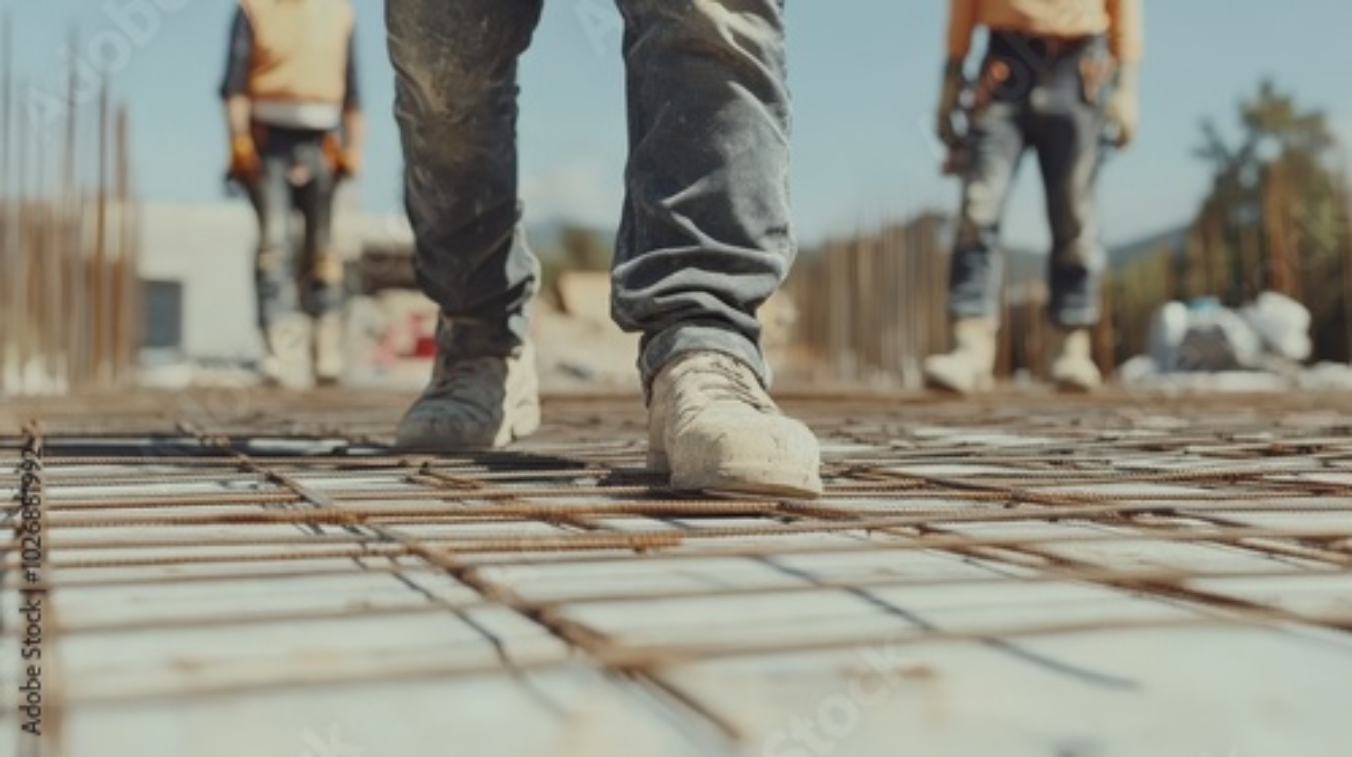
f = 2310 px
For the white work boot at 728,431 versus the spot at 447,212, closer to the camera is the white work boot at 728,431.
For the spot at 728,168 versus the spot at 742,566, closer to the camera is the spot at 742,566.
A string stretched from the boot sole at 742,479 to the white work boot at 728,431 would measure 7 cm.
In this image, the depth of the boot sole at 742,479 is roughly 311 cm.
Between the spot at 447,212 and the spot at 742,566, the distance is 114 cm.
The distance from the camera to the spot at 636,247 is 338 cm.
